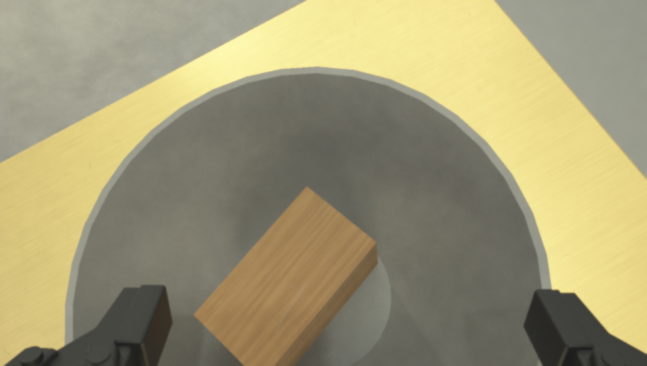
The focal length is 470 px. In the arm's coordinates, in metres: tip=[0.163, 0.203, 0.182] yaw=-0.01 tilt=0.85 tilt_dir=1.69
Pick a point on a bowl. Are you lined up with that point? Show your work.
Bowl: pixel (365, 168)
Spot straight below the gripper: (362, 317)
Gap right in the image ≈ 0.003 m
Gap up in the image ≈ 0.065 m
Image right, in the arm's axes = (cos(yaw), sin(yaw)) = (cos(-0.01), sin(-0.01)) = (1.000, -0.010)
Image up, in the arm's axes = (-sin(yaw), cos(yaw)) = (0.010, 1.000)
Move = gap right × image right + gap up × image up = 0.003 × (1.000, -0.010) + 0.065 × (0.010, 1.000) = (0.004, 0.065) m
Goal = tip + move = (0.163, 0.203) + (0.004, 0.065) = (0.167, 0.268) m
Length of the move = √(0.004² + 0.065²) = 0.065 m
Lined up (within 0.02 m)? 0.065 ≥ 0.02, so no
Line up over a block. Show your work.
Block: pixel (290, 284)
Spot straight below the gripper: (362, 317)
Gap right in the image ≈ -0.022 m
Gap up in the image ≈ 0.009 m
Image right, in the arm's axes = (cos(yaw), sin(yaw)) = (cos(-0.01), sin(-0.01)) = (1.000, -0.010)
Image up, in the arm's axes = (-sin(yaw), cos(yaw)) = (0.010, 1.000)
Move = gap right × image right + gap up × image up = -0.022 × (1.000, -0.010) + 0.009 × (0.010, 1.000) = (-0.022, 0.009) m
Goal = tip + move = (0.163, 0.203) + (-0.022, 0.009) = (0.141, 0.212) m
Length of the move = √((-0.022)² + 0.009²) = 0.024 m
Lined up before moving (within 0.02 m)? 0.024 ≥ 0.02, so no
